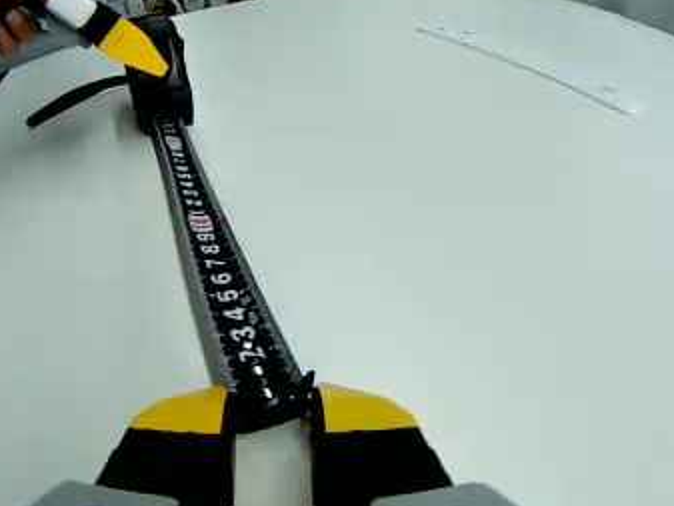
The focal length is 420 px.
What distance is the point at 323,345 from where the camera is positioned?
0.152 m

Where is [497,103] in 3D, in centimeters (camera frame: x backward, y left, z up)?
(-30.0, -12.9, 11.2)

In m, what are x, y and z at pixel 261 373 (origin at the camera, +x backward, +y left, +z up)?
(-0.124, 0.022, -0.037)

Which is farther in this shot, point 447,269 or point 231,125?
point 231,125

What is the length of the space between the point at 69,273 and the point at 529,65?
431 mm

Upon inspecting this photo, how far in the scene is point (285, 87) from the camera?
33.4 centimetres

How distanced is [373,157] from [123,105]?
0.246 meters

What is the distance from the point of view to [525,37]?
45.6 centimetres

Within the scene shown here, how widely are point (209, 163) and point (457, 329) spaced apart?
0.175 meters

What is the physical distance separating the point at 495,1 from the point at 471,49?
1.240 feet

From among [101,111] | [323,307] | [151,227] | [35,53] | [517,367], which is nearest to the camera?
[517,367]

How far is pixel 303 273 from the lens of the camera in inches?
7.02

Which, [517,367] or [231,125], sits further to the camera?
[231,125]

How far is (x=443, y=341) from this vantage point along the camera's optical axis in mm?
151

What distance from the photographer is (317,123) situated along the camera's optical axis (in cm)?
27.9

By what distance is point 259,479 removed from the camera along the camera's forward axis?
114mm

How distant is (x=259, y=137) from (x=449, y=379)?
0.198 m

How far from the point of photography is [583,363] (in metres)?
0.138

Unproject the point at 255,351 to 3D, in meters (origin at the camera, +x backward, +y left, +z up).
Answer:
(-0.131, 0.025, -0.032)

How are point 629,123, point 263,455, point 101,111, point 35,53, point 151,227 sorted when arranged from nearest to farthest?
point 263,455, point 151,227, point 629,123, point 101,111, point 35,53

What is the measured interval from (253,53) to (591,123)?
350mm

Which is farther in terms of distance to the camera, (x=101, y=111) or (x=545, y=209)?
(x=101, y=111)

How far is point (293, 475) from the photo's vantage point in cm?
11.5
